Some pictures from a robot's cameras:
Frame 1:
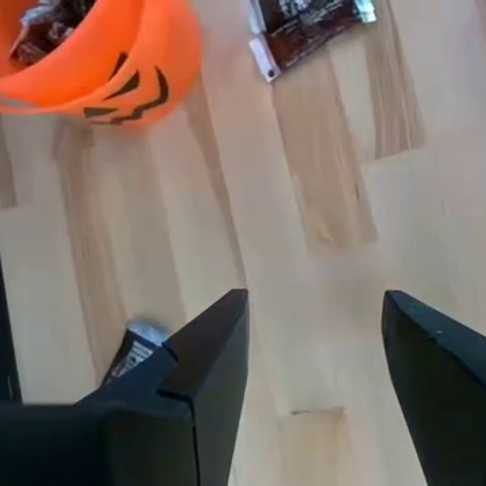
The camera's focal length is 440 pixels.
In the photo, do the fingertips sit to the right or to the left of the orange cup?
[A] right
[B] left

A

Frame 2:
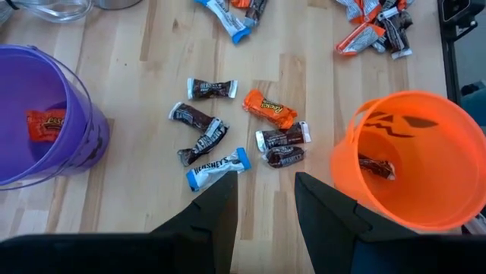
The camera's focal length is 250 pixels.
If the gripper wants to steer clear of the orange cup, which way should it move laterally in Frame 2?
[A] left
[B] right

A

